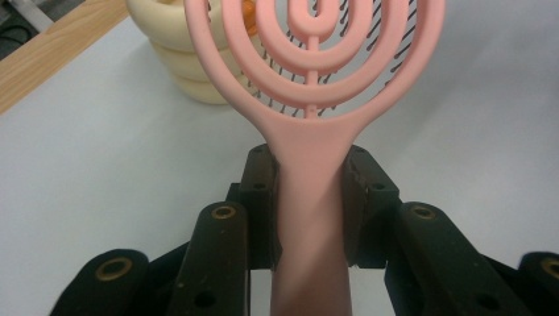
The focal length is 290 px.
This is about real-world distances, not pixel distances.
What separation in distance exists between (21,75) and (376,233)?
16.33 inches

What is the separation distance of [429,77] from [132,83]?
280 millimetres

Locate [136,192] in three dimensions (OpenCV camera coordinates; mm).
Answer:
(-118, 29, 235)

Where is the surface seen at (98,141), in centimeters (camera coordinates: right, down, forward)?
(-16.4, -1.5, 25.7)

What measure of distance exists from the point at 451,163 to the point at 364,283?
116 millimetres

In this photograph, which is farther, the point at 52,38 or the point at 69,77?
the point at 52,38

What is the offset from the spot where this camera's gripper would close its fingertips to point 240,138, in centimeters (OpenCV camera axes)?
(-4.3, -2.4, 13.3)

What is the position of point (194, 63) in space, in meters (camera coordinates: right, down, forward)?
(-0.062, -0.069, 0.208)

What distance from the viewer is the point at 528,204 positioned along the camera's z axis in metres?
0.209

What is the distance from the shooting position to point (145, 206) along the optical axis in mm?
230

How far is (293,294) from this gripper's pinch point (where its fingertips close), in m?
0.048

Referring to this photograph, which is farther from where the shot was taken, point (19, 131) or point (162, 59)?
point (19, 131)

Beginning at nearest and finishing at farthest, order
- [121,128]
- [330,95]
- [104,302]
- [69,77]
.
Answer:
[104,302]
[330,95]
[121,128]
[69,77]

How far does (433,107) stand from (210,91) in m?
0.190

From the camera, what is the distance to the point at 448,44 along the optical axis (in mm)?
268

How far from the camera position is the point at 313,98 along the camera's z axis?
2.99 inches

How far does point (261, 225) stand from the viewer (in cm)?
7.1

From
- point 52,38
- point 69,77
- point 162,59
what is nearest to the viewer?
point 162,59

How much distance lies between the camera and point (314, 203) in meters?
0.078

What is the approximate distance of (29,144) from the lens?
26.2 centimetres

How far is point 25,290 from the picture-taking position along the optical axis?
0.212 m

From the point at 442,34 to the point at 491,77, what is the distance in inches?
2.35

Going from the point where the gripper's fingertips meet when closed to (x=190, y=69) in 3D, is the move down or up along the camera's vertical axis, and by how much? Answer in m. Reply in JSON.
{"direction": "up", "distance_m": 0.074}

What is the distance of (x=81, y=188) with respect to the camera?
0.790ft

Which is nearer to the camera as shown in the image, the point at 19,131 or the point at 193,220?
the point at 193,220

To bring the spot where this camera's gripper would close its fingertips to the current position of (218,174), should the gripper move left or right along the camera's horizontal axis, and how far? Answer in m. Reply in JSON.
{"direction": "left", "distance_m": 0.060}

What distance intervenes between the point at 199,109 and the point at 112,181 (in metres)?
0.096
